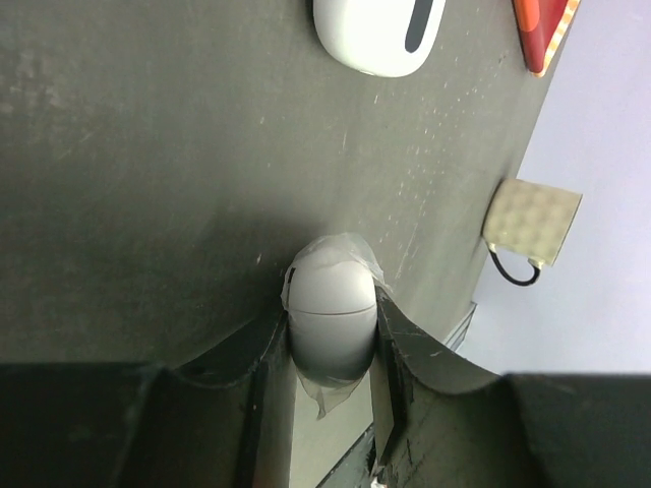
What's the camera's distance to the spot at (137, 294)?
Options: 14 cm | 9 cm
9 cm
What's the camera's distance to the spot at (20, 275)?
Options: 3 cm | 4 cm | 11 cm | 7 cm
7 cm
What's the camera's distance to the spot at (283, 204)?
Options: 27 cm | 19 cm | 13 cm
13 cm
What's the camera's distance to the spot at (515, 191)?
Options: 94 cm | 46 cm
46 cm
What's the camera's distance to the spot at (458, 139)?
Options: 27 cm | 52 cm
27 cm
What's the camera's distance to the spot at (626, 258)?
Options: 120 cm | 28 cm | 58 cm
58 cm
